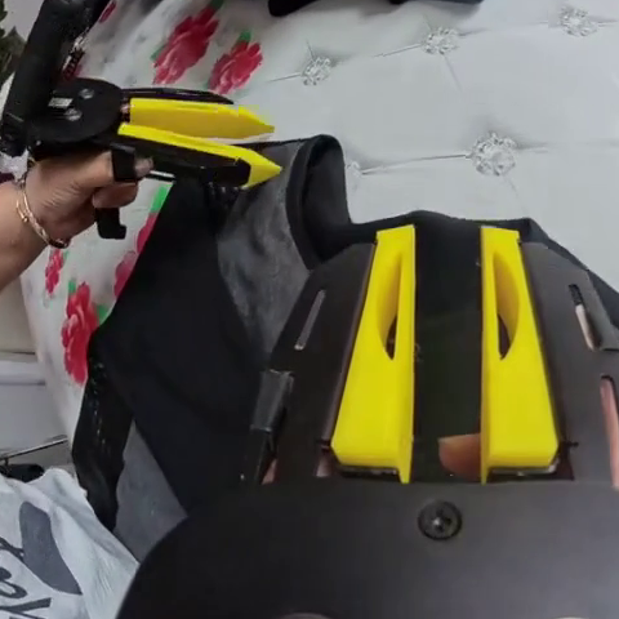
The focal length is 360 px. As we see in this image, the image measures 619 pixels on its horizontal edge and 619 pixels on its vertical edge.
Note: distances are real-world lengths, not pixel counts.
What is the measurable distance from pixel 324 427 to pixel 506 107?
244 mm

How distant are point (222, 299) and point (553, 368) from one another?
249 mm

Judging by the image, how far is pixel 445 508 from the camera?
0.049m

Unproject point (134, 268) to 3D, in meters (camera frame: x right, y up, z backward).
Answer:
(-0.174, 0.033, -0.345)

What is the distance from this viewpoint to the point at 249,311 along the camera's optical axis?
269 mm

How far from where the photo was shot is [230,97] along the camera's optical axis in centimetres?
35.1

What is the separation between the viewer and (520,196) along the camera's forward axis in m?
0.191

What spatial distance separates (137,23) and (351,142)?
64.7 cm

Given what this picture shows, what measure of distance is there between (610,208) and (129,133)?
0.323 meters

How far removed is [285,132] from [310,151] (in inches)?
2.57

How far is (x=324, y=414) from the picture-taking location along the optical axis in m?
0.072

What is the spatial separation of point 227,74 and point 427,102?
0.834 feet

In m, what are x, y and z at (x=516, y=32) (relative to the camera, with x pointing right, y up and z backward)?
(0.149, 0.216, -0.192)

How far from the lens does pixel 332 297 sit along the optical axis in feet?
0.310

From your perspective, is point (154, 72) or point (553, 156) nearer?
point (553, 156)

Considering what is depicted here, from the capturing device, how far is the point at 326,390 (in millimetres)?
76

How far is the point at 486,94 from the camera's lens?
20.5 centimetres

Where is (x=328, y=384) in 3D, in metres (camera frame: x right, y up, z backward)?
(0.003, -0.016, -0.077)

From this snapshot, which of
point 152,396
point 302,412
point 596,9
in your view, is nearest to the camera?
point 302,412

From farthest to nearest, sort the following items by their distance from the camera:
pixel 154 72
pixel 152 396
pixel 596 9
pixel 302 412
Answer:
1. pixel 154 72
2. pixel 152 396
3. pixel 596 9
4. pixel 302 412

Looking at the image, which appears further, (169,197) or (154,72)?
(154,72)

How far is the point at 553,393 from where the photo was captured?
2.36 inches

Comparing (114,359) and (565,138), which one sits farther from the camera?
(114,359)
